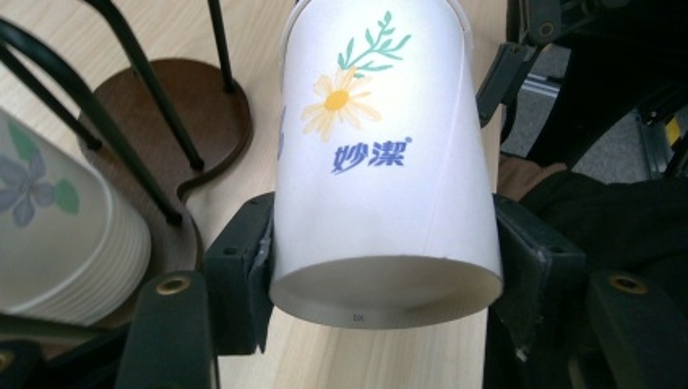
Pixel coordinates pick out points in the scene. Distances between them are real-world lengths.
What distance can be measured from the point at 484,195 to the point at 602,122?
17.57 inches

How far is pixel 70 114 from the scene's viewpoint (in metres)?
0.189

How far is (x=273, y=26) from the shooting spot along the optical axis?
0.979 ft

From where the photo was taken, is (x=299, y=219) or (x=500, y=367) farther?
(x=500, y=367)

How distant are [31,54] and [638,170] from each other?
4.763 ft

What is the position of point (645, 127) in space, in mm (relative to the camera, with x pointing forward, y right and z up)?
(1192, 1035, 228)

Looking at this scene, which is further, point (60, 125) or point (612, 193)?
point (612, 193)

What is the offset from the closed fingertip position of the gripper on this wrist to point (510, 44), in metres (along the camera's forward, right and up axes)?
(0.021, 0.053, 0.064)

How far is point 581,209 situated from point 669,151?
3.965 feet

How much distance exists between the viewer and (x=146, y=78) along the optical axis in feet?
0.488

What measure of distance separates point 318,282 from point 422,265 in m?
0.021

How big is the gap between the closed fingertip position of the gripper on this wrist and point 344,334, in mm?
106

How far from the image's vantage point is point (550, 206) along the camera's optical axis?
11.76 inches

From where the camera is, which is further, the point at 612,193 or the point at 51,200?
the point at 612,193

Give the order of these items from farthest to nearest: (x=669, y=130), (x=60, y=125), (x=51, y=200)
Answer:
1. (x=669, y=130)
2. (x=60, y=125)
3. (x=51, y=200)

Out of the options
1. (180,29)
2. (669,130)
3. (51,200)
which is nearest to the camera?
(51,200)

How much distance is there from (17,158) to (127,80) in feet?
0.513

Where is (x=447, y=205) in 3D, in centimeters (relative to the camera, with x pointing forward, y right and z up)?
(6.1, 1.8, -0.2)

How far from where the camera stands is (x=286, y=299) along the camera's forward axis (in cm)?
7.8

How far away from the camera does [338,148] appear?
0.064 m

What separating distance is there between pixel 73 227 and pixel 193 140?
0.350 feet

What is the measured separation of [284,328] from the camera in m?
0.189

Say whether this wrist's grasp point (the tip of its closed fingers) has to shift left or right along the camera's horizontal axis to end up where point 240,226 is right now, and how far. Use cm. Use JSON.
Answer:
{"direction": "left", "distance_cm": 3.3}

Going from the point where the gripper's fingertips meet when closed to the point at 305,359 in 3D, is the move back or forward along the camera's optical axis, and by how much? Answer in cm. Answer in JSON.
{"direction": "forward", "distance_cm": 7.1}

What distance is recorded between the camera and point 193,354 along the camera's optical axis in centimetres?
4.9

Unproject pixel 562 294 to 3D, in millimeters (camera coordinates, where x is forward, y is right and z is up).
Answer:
(64, 40, -18)

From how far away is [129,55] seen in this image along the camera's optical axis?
0.137m
